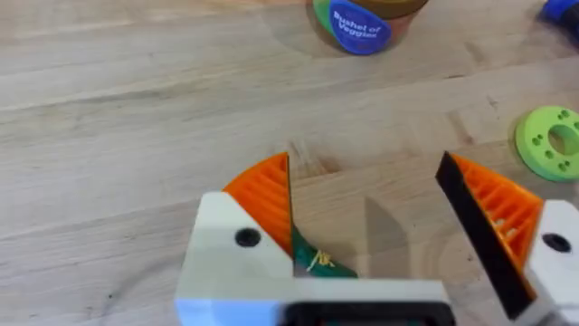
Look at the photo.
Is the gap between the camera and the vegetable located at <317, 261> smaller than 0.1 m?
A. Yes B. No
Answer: B
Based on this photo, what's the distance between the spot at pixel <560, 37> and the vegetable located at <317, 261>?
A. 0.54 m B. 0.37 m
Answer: A
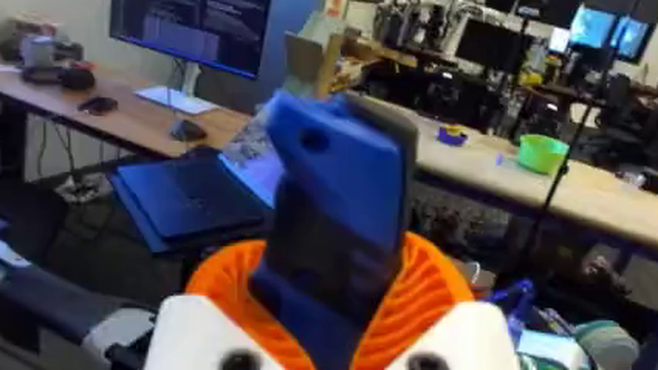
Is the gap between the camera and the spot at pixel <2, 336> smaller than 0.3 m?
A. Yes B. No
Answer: B
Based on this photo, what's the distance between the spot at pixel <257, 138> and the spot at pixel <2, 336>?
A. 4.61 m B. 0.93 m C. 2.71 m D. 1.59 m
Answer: B
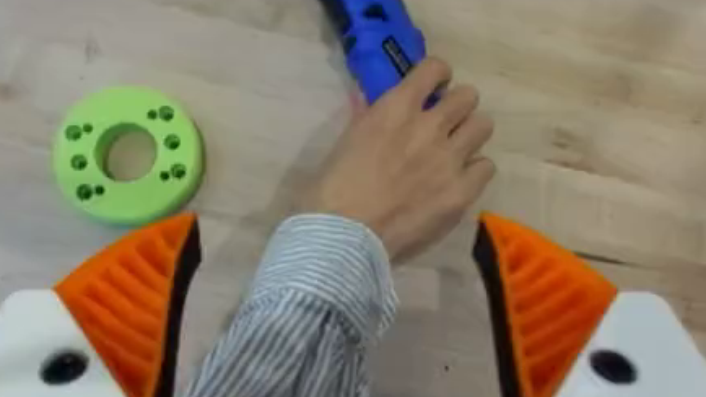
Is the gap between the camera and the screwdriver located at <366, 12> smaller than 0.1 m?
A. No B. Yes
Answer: A
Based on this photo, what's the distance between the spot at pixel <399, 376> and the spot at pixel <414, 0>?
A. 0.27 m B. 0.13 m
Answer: A
